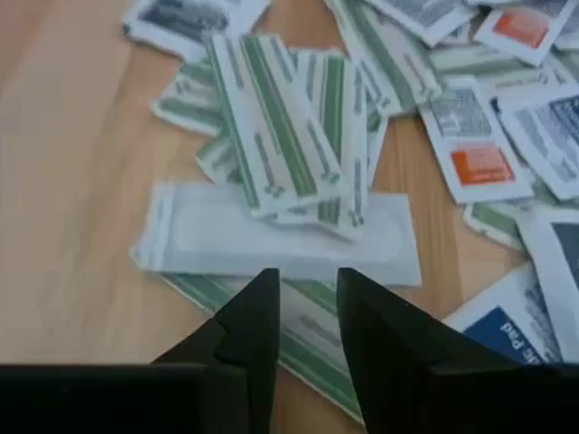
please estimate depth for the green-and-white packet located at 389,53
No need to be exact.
7 inches.
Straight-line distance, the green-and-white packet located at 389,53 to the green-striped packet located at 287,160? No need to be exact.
3 inches.
